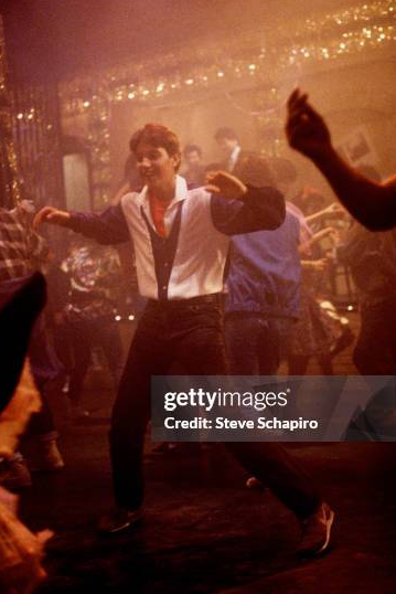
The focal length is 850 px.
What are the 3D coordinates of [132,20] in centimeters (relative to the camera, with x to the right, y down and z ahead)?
(-91, -387, 1193)

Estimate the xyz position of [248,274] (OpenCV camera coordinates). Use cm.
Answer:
(36, -16, 598)

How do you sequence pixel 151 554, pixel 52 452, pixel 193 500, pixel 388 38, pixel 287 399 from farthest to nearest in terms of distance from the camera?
pixel 388 38, pixel 287 399, pixel 52 452, pixel 193 500, pixel 151 554

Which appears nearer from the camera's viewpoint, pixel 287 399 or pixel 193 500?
pixel 193 500

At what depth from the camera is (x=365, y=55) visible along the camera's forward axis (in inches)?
436

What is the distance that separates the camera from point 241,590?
3454 millimetres

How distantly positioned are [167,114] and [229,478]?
7.88 meters

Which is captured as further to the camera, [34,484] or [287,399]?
[287,399]

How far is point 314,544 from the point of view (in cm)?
383

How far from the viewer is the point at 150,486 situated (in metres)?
5.45

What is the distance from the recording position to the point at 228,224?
13.5ft

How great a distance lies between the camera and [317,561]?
377 centimetres

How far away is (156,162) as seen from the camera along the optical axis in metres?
4.43

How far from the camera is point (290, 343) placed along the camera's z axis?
22.6 ft

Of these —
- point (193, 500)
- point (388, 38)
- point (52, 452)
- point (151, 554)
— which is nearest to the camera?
point (151, 554)

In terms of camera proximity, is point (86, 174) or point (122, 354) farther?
point (86, 174)

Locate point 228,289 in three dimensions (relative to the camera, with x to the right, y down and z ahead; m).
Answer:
(0.22, -0.05, 6.01)

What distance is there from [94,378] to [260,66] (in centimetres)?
468

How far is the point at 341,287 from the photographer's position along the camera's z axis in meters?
11.5

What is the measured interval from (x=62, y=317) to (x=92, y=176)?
4.20 m

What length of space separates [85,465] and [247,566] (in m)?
2.66

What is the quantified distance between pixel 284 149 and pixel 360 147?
1041mm

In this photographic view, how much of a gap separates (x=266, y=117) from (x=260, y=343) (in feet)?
20.6
